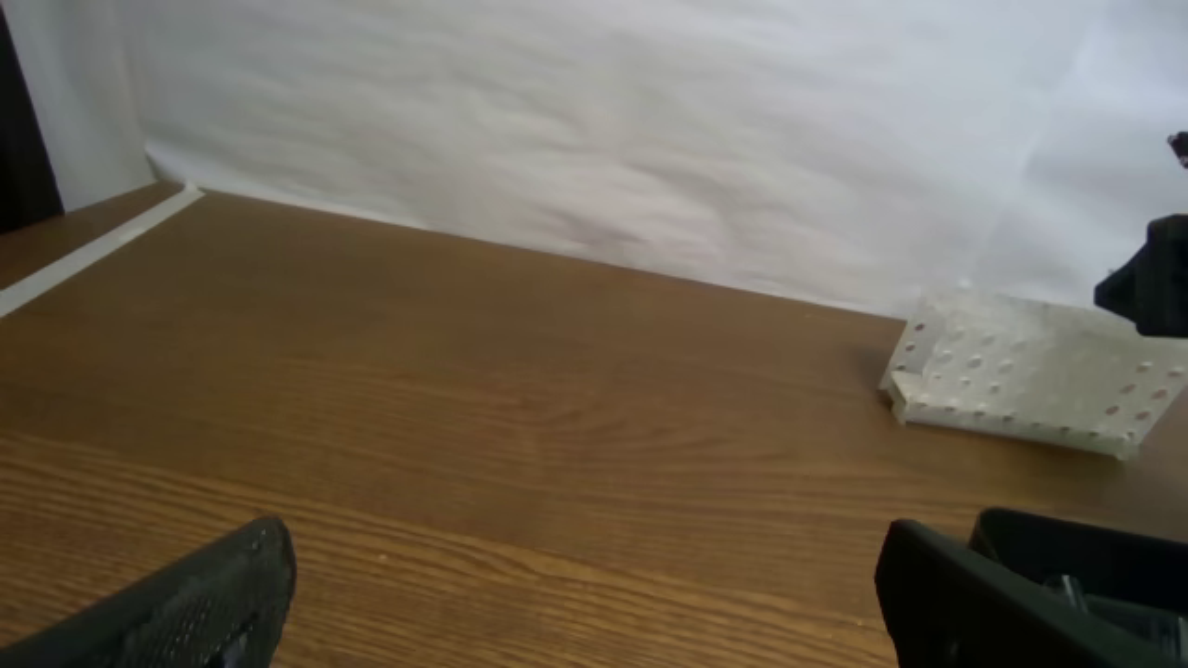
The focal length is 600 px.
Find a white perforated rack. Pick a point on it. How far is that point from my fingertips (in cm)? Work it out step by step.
Where the fingertips would meet: pixel (583, 557), depth ~ 9.7 cm
White perforated rack: pixel (1029, 370), depth ~ 42.4 cm
Forward = object depth - fingertip depth = 42.4 - 9.7 = 32.7 cm
Right of the fingertips ~ 31.8 cm
Down from the fingertips ~ -1.1 cm
Distance = sqrt(forward**2 + right**2 + down**2) = sqrt(32.7**2 + 31.8**2 + (-1.1)**2) = 45.6 cm
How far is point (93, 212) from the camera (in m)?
0.58
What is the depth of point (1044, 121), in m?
0.52
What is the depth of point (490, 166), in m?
0.60
